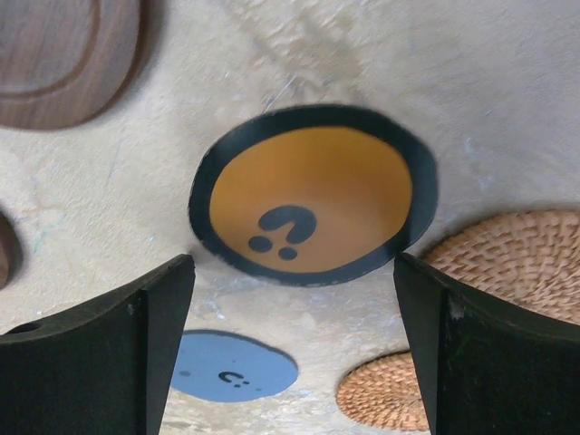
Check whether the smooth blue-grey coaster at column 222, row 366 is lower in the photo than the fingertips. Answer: yes
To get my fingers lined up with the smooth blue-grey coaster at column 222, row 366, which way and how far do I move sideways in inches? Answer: left by 1.7 inches
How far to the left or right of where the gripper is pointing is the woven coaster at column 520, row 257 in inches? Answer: right by 3.6 inches
